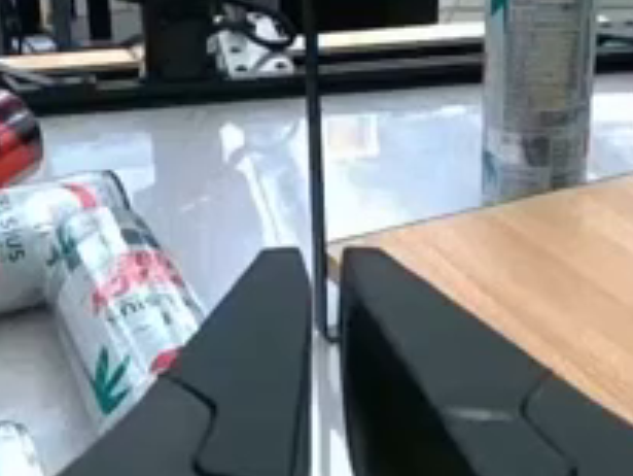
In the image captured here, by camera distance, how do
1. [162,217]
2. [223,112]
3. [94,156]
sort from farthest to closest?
[223,112] → [94,156] → [162,217]

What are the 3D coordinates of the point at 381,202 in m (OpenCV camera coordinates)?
(0.035, -0.021, 0.571)

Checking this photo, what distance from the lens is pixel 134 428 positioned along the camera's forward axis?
0.07 m

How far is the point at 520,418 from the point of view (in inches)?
2.76

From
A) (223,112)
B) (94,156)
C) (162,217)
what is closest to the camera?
(162,217)

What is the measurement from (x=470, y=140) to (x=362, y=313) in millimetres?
570

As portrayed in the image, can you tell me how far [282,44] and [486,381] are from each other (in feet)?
2.50

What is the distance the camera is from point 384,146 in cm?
64.5

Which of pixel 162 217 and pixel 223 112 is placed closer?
pixel 162 217

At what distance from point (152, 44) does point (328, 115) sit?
157mm

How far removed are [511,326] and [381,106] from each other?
1.245 ft

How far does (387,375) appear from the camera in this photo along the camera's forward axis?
0.289 feet

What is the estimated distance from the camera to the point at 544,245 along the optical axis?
41.8cm

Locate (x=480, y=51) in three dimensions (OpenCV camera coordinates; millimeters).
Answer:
(133, -155, 830)

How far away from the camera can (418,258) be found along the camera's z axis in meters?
0.41

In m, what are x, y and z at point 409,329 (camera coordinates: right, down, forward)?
(0.008, 0.007, 0.086)

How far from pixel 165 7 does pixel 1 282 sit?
35.7 centimetres

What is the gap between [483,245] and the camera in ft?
1.38

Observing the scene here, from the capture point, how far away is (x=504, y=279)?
393 mm

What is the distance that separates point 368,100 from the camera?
73.0cm
